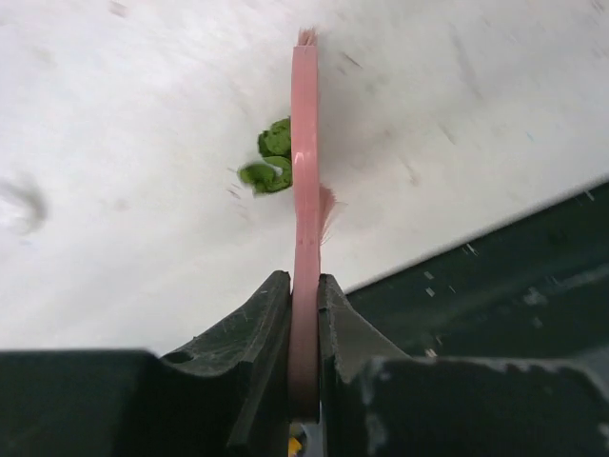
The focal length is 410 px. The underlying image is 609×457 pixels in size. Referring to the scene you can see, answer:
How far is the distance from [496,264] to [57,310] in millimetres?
353

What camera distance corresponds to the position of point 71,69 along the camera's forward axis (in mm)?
270

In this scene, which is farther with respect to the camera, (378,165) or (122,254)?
(122,254)

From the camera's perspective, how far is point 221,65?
0.262m

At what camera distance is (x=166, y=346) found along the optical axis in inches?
13.84

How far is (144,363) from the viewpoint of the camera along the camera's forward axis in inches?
1.49

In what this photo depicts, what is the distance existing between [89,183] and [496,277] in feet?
1.006

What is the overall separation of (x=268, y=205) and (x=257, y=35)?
0.110 meters

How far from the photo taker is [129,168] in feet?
0.959

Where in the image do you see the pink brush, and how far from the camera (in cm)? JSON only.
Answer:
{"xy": [304, 133], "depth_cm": 13.2}

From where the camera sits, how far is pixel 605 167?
27.0cm

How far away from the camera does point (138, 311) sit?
0.340 meters

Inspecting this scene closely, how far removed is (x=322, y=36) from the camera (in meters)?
0.251

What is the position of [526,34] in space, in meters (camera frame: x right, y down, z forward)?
(0.134, -0.117, 0.243)

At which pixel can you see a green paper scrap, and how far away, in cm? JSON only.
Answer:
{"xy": [266, 164], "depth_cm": 28.4}

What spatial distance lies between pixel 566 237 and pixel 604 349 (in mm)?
112

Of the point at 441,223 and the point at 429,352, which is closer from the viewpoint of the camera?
the point at 441,223

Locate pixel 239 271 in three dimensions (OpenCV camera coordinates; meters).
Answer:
(-0.050, 0.033, 0.319)

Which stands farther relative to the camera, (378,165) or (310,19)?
(378,165)
